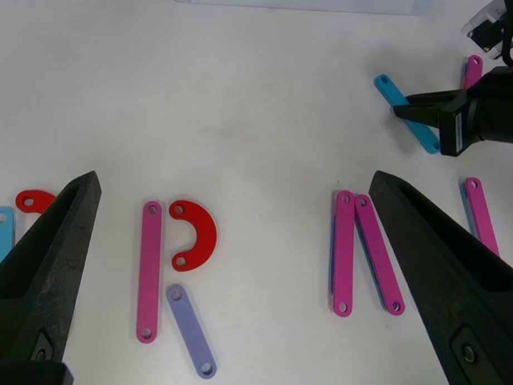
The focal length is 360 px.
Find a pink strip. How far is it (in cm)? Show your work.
Pixel: (148, 296)
Endpoints: (146, 343), (153, 201)
Apparent span = √((153 − 146)² + (343 − 201)²) = 142 px
Real span ≈ 12.9 cm
Distance = focal length × real span / apparent span = 360 × 12.9 / 142 = 32.7 cm
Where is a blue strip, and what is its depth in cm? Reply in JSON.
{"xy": [385, 87], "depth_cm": 43.9}
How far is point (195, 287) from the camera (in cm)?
34.2
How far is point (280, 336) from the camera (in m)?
0.346
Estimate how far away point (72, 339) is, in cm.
31.1
